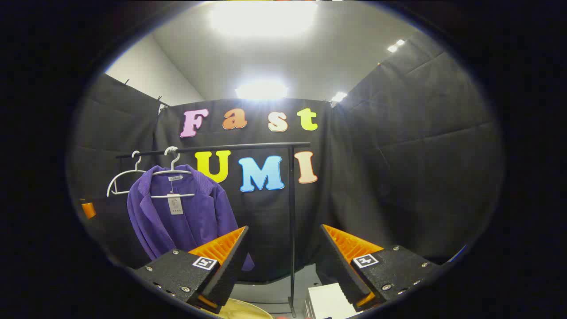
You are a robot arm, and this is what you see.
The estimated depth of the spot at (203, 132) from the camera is 46.0 in.
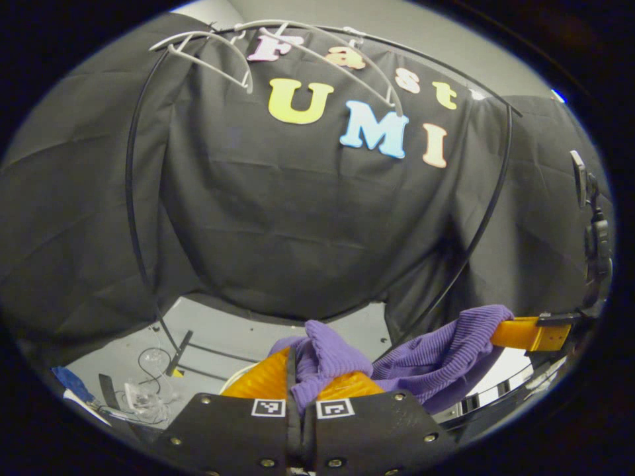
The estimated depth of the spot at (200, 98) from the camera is 28.0 in.
